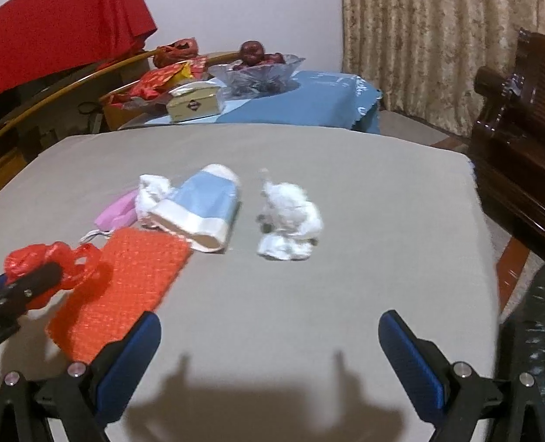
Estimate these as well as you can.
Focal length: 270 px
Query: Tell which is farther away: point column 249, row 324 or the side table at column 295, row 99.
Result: side table at column 295, row 99
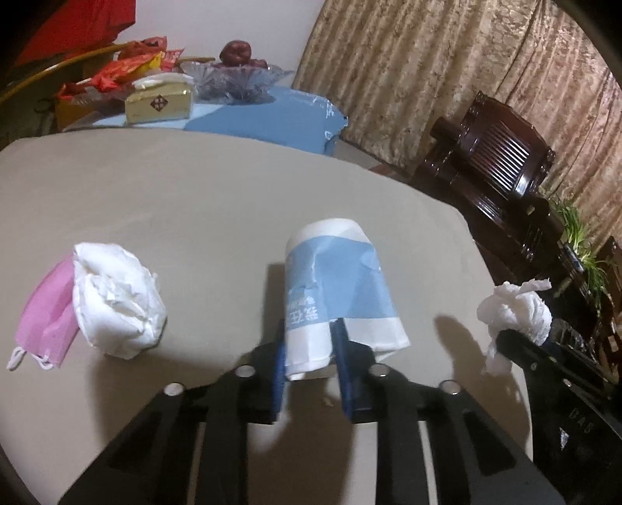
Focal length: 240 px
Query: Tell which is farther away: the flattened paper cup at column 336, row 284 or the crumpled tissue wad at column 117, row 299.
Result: flattened paper cup
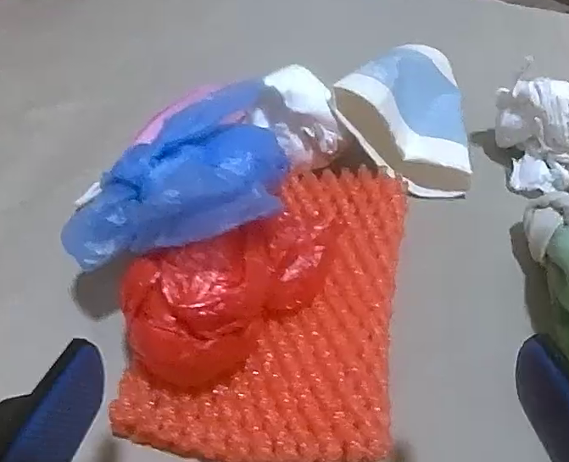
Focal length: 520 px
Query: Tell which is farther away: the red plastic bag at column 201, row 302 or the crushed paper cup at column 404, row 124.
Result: crushed paper cup
